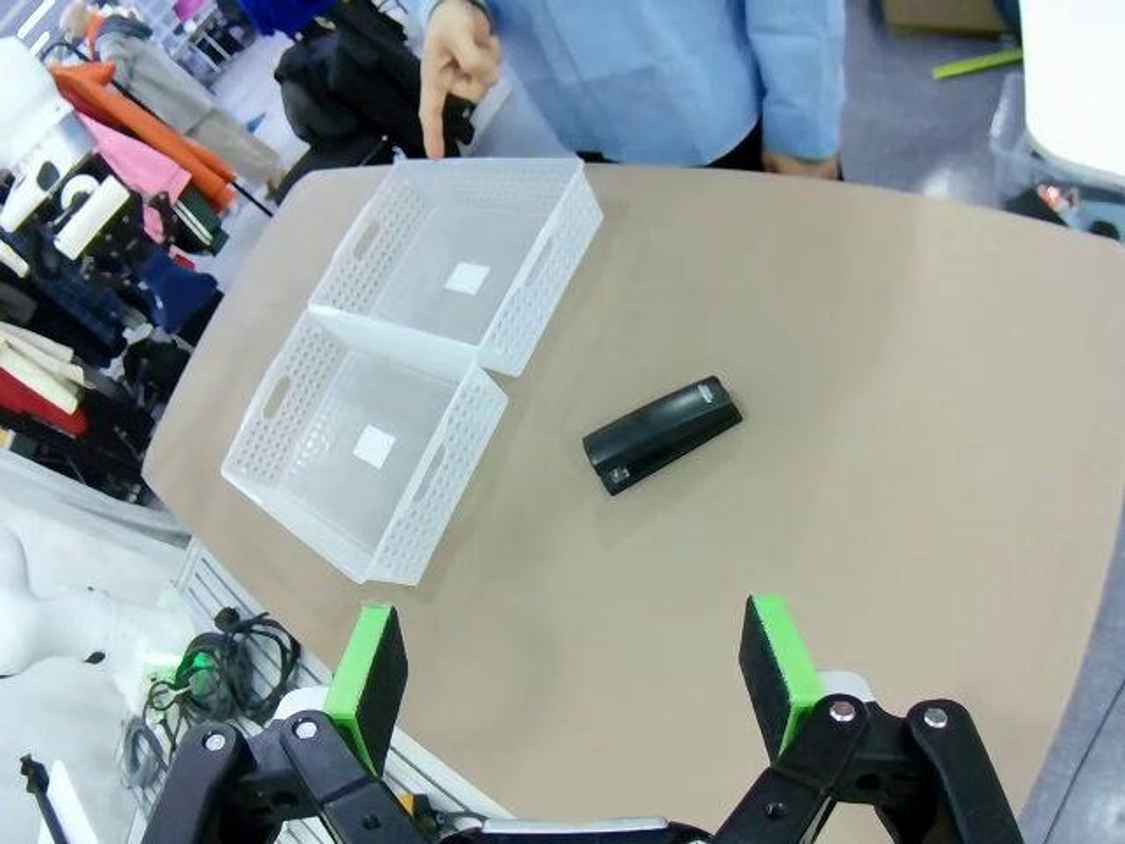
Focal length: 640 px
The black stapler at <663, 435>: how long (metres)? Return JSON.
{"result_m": 0.111}
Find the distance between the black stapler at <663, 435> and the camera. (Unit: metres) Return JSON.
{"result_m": 0.457}
